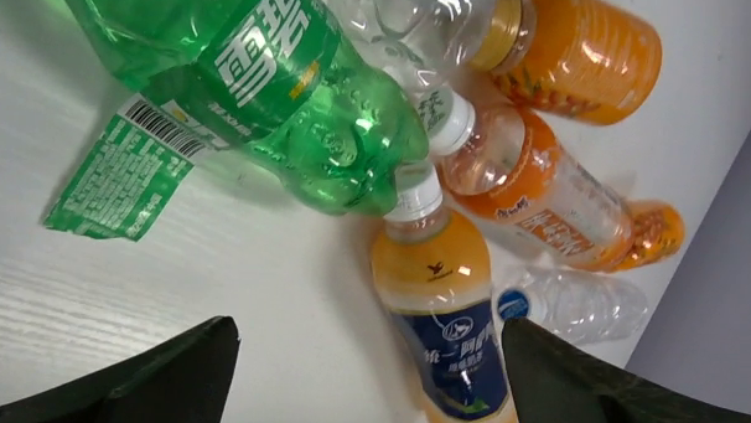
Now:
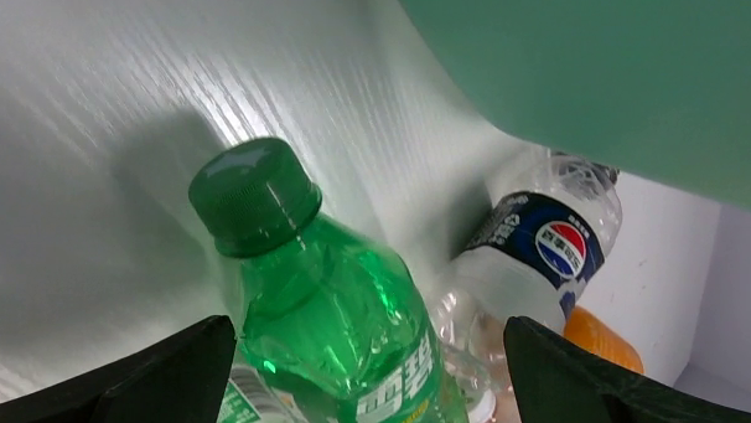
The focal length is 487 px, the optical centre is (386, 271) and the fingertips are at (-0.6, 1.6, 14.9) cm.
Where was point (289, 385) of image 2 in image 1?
[166, 90]
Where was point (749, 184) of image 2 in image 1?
out of view
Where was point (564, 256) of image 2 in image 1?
out of view
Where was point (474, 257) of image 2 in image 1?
out of view
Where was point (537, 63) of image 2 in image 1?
out of view
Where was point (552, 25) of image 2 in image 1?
out of view
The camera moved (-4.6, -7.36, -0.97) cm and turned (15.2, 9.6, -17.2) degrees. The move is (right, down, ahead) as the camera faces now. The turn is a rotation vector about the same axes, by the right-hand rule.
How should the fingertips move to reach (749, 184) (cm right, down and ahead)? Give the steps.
In image 1: out of view, so can't triangulate
Depth by eye ≈ 14.3 cm
Right of the camera = (x - centre x) × depth / focal length = (749 - 386) × 14.3 / 487 = 10.7 cm
Down from the camera = (y - centre y) × depth / focal length = (184 - 271) × 14.3 / 487 = -2.6 cm
From the fingertips = (right, down, depth) - fingertips = (10.7, -2.6, 14.3) - (-0.6, 1.6, 14.9) = (11.3, -4.2, -0.6) cm
Would the fingertips close on that exact spot? no
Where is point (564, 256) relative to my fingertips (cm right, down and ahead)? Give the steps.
In image 1: out of view, so can't triangulate
Depth by eye ≈ 21.1 cm
Right of the camera = (x - centre x) × depth / focal length = (564 - 386) × 21.1 / 487 = 7.7 cm
Down from the camera = (y - centre y) × depth / focal length = (256 - 271) × 21.1 / 487 = -0.6 cm
From the fingertips = (right, down, depth) - fingertips = (7.7, -0.6, 21.1) - (-0.6, 1.6, 14.9) = (8.3, -2.2, 6.2) cm
Would the fingertips close on that exact spot? no
